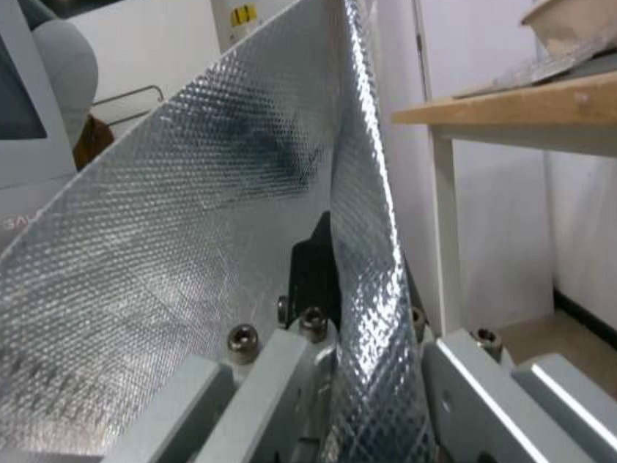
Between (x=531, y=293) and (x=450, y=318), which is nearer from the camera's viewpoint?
(x=450, y=318)

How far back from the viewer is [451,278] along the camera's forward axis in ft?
2.955

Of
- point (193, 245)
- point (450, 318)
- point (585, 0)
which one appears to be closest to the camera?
point (193, 245)

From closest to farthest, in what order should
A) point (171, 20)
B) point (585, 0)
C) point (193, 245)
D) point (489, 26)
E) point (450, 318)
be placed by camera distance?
point (193, 245), point (585, 0), point (450, 318), point (489, 26), point (171, 20)

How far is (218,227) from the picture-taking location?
16.0cm

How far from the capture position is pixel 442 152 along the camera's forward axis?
0.829 m

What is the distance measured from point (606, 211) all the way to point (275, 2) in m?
4.943

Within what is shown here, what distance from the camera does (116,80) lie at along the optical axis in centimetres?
291.5

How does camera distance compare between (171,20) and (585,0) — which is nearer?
(585,0)

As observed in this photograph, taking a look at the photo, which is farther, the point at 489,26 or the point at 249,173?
the point at 489,26

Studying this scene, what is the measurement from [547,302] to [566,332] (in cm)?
11.1

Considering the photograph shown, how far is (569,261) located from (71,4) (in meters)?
5.495

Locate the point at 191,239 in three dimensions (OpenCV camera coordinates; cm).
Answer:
(-5.1, 0.3, 15.7)

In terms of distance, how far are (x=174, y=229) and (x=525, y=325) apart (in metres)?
1.536

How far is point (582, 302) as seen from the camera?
1258 millimetres

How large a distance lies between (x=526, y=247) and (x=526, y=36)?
57.3 cm

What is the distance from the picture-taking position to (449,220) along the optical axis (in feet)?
2.863

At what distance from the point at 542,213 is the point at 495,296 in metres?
0.286

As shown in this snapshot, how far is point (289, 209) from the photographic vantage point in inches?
6.51

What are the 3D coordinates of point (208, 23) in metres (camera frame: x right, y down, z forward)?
(-0.832, -1.301, 2.933)

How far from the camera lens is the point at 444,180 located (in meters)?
0.848

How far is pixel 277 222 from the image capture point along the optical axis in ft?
0.542

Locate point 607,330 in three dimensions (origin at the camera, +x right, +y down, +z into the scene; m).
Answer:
(0.982, 0.244, 1.163)
